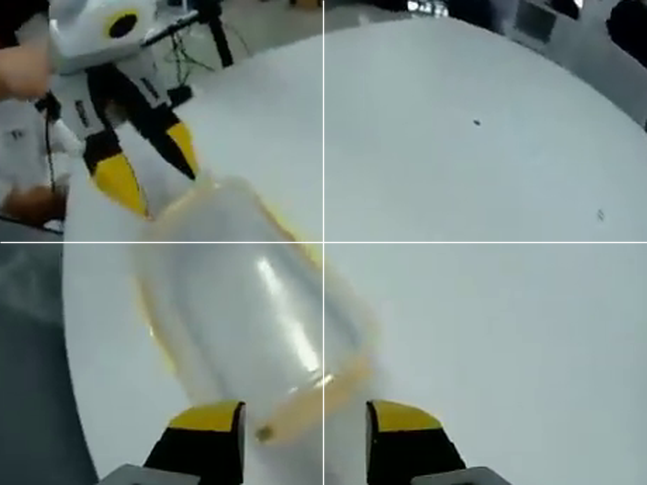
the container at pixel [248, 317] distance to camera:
9.3 inches
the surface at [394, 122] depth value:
14.3 inches
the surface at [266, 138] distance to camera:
14.6 inches
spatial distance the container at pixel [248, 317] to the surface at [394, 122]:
11.7 inches
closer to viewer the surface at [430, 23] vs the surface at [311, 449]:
the surface at [311, 449]
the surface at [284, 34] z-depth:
111.1 inches
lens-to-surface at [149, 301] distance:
10.0 inches
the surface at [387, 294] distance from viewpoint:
9.2 inches
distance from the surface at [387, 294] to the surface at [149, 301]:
8.8 inches
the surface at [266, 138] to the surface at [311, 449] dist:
13.8 inches
